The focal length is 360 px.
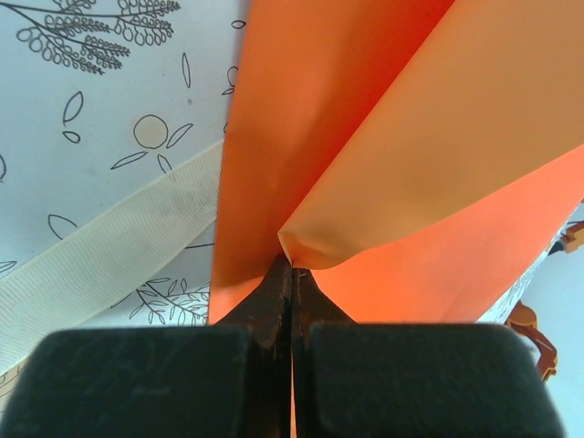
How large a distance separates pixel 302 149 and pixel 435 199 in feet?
0.19

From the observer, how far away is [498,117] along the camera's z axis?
0.13 meters

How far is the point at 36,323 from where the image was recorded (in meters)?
0.10

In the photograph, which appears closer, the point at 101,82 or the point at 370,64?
the point at 101,82

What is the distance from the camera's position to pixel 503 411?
0.03 m

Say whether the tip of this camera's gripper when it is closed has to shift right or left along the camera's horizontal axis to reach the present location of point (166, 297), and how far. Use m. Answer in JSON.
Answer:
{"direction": "left", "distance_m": 0.044}

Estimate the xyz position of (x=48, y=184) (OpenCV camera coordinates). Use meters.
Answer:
(-0.058, -0.008, 0.085)

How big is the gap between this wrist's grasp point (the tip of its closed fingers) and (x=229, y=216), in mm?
38

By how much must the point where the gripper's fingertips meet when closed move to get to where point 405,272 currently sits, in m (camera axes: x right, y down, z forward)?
(0.061, 0.009, 0.040)

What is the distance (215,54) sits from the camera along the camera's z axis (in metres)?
0.10

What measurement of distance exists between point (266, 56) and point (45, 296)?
0.09m

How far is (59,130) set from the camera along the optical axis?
82 millimetres

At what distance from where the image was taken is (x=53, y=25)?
0.07 metres

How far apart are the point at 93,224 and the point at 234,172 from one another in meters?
0.04

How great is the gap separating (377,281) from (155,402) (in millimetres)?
161

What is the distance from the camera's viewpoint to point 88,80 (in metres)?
0.08

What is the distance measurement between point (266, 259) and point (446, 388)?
0.376 feet

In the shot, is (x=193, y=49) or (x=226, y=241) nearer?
(x=193, y=49)

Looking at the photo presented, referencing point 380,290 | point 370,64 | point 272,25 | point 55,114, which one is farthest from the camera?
point 380,290

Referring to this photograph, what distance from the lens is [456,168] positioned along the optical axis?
13.5 centimetres

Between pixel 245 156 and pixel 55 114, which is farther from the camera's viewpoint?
pixel 245 156

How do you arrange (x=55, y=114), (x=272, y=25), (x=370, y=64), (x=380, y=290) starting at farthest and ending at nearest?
(x=380, y=290)
(x=370, y=64)
(x=272, y=25)
(x=55, y=114)

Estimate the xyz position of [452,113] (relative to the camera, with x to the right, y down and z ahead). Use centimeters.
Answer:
(5.7, -3.7, 12.3)

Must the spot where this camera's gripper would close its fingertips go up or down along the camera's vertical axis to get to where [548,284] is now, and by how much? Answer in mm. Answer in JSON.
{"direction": "down", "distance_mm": 102}

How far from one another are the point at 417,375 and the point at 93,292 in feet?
0.34

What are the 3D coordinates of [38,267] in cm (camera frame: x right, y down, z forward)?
(-6.6, 1.3, 9.3)

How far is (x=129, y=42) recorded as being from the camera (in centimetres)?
8.2
